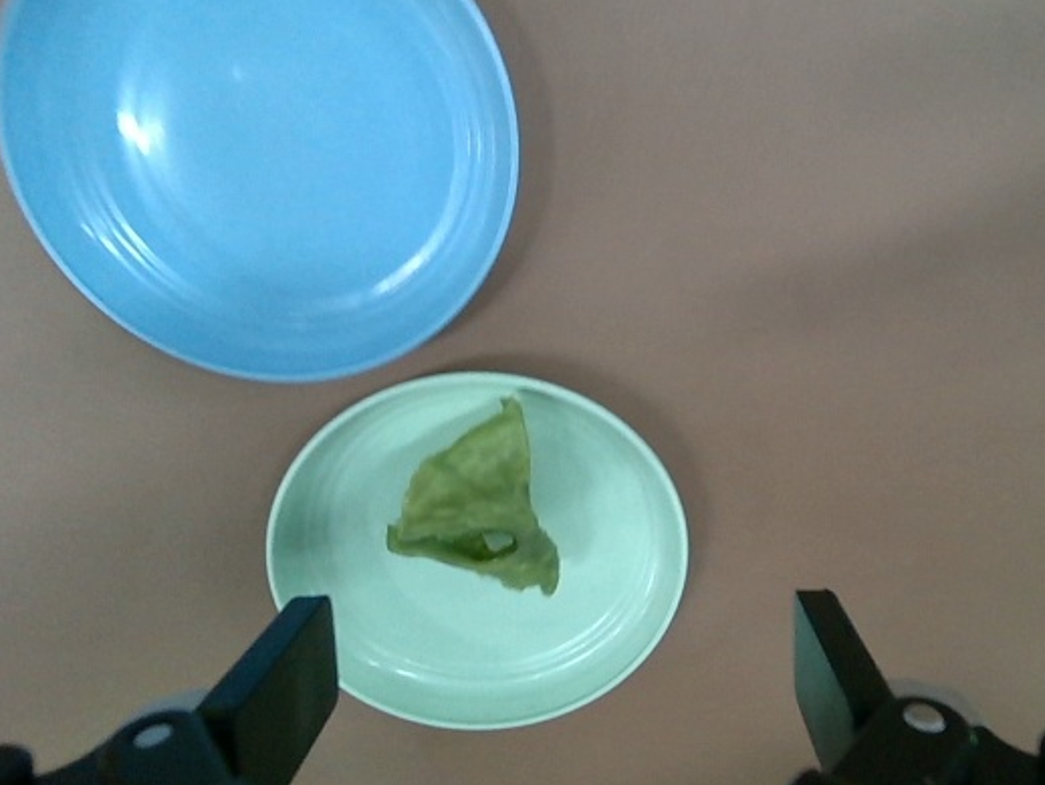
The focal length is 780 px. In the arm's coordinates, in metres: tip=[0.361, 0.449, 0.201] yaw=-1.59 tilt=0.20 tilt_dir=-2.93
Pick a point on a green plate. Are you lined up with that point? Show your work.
Green plate: pixel (444, 648)
Where the gripper would land: (567, 312)
Error right in the image ≈ -0.070 m
Error up in the image ≈ -0.178 m
Image right, in the arm's axes = (cos(yaw), sin(yaw)) = (cos(-1.59), sin(-1.59)) = (-0.019, -1.000)
Image up, in the arm's axes = (-sin(yaw), cos(yaw)) = (1.000, -0.019)
Move = error right × image right + error up × image up = -0.070 × (-0.019, -1.000) + (-0.178) × (1.000, -0.019) = (-0.177, 0.073) m
New position = tip + move = (0.361, 0.449) + (-0.177, 0.073) = (0.184, 0.522) m
Length of the move = √((-0.177)² + 0.073²) = 0.191 m
Lined up (within 0.02 m)? 0.191 ≥ 0.02, so no
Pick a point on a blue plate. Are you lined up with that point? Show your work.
Blue plate: pixel (257, 130)
Where the gripper would land: (567, 312)
Error right in the image ≈ -0.126 m
Error up in the image ≈ 0.085 m
Image right, in the arm's axes = (cos(yaw), sin(yaw)) = (cos(-1.59), sin(-1.59)) = (-0.019, -1.000)
Image up, in the arm's axes = (-sin(yaw), cos(yaw)) = (1.000, -0.019)
Move = error right × image right + error up × image up = -0.126 × (-0.019, -1.000) + 0.085 × (1.000, -0.019) = (0.087, 0.124) m
New position = tip + move = (0.361, 0.449) + (0.087, 0.124) = (0.448, 0.573) m
Length of the move = √(0.087² + 0.124²) = 0.151 m
Lined up (within 0.02 m)? 0.151 ≥ 0.02, so no
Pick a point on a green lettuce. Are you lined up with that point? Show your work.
Green lettuce: pixel (467, 517)
Where the gripper would land: (567, 312)
Error right in the image ≈ -0.044 m
Error up in the image ≈ -0.069 m
Image right, in the arm's axes = (cos(yaw), sin(yaw)) = (cos(-1.59), sin(-1.59)) = (-0.019, -1.000)
Image up, in the arm's axes = (-sin(yaw), cos(yaw)) = (1.000, -0.019)
Move = error right × image right + error up × image up = -0.044 × (-0.019, -1.000) + (-0.069) × (1.000, -0.019) = (-0.068, 0.045) m
New position = tip + move = (0.361, 0.449) + (-0.068, 0.045) = (0.293, 0.494) m
Length of the move = √((-0.068)² + 0.045²) = 0.082 m
Lined up (within 0.02 m)? 0.082 ≥ 0.02, so no
